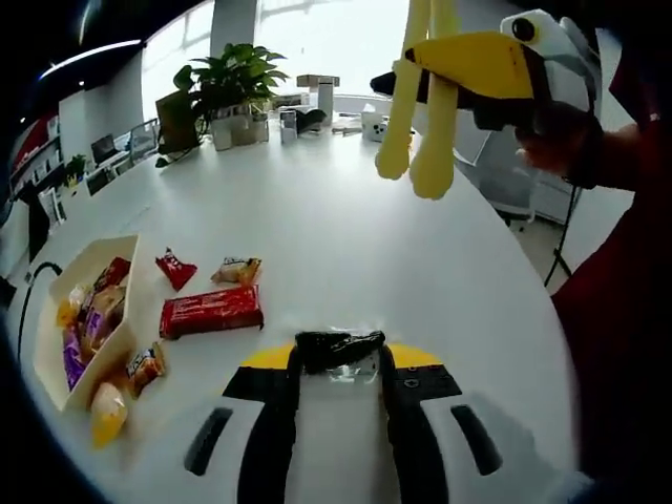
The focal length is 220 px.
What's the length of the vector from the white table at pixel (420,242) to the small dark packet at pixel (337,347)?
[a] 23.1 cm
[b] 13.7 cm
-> b
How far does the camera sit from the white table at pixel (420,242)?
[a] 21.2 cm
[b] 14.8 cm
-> a
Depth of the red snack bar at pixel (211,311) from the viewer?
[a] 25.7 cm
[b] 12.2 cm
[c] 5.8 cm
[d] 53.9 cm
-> b
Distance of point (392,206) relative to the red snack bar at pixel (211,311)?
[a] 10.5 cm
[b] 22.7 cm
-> b
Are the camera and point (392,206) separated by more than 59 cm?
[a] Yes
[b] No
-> b
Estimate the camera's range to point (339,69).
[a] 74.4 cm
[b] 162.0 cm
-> b
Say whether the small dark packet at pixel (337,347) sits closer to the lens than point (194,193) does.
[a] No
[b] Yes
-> b
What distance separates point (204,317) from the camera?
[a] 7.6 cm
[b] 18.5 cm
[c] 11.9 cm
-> c
